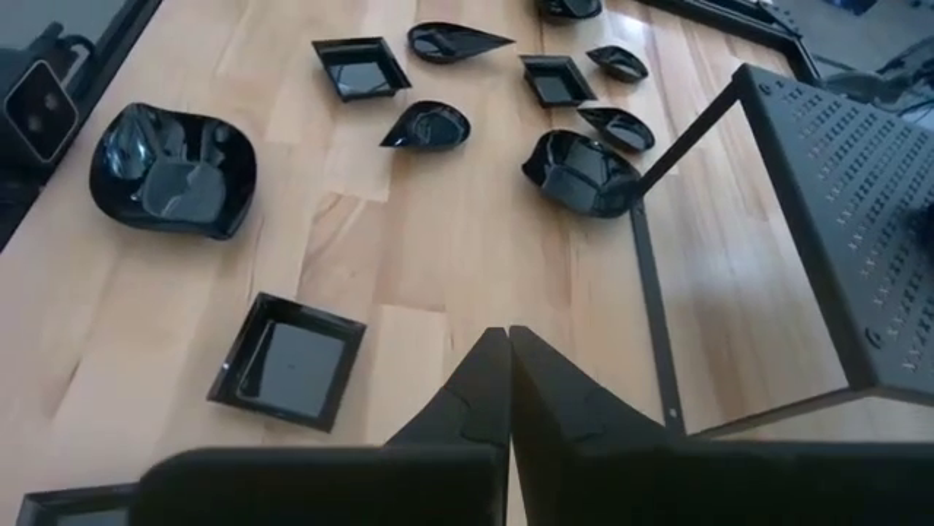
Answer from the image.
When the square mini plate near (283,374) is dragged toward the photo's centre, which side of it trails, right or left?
left

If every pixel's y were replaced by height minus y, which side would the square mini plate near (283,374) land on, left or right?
left

